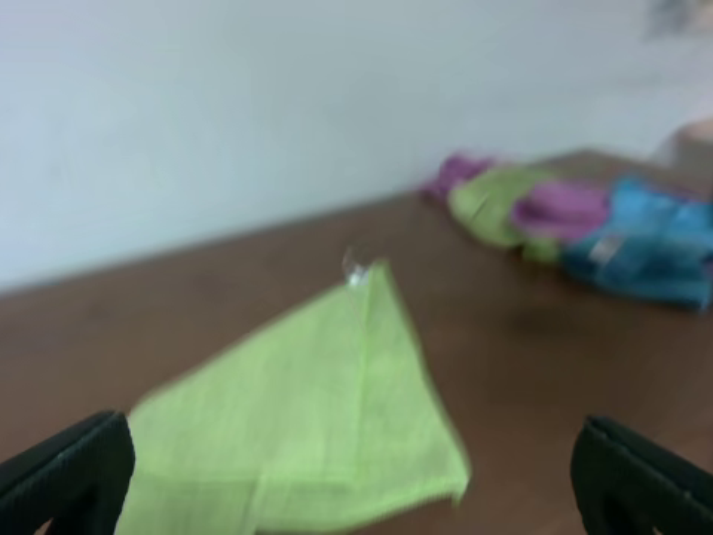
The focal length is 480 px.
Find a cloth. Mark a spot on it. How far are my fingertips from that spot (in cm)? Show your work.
Where the fingertips would meet: pixel (343, 439), depth ≈ 9.5 cm
Cloth: pixel (560, 210), depth ≈ 61.4 cm
Ahead = object depth − fingertip depth = 61.4 − 9.5 = 51.9 cm
Right of the fingertips ≈ 27.3 cm
Down from the fingertips ≈ -10.8 cm
Straight-line distance = √(ahead² + right² + down²) = √(51.9² + 27.3² + (-10.8)²) = 59.6 cm
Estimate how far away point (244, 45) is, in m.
0.592
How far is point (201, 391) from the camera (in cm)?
39.4
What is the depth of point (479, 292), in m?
0.535
